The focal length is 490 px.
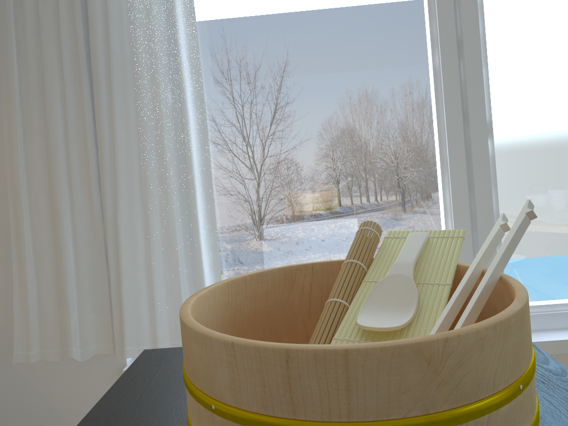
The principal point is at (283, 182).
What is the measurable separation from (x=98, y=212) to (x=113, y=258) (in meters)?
0.17

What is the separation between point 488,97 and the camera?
1.88m

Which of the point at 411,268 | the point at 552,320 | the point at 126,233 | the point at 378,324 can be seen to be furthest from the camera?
the point at 552,320

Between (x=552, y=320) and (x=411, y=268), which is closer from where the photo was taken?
(x=411, y=268)

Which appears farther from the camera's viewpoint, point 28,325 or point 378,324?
point 28,325

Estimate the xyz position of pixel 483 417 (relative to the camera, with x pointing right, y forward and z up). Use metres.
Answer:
(0.16, 0.40, -0.19)

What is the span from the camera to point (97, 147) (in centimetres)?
176

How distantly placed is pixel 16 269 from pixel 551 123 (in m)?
2.09

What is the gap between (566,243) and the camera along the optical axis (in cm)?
189

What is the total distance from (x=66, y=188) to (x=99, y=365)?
2.26 feet

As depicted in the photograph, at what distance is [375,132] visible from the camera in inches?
75.2

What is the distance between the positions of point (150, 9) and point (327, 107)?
74cm

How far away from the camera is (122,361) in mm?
1874

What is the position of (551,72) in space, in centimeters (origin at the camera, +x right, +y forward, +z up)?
(102, 188, 42)

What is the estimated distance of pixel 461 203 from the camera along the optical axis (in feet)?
6.14

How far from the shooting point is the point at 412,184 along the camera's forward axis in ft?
6.27

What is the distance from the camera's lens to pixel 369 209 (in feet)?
6.29

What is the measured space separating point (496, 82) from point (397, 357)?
1.76m

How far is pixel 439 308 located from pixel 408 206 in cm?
138

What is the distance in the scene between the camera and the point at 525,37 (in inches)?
74.0

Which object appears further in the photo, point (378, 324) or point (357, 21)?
point (357, 21)

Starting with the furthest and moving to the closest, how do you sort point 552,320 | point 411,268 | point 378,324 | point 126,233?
point 552,320, point 126,233, point 411,268, point 378,324

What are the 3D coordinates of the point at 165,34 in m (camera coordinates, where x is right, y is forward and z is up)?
(-0.44, 1.81, 0.55)
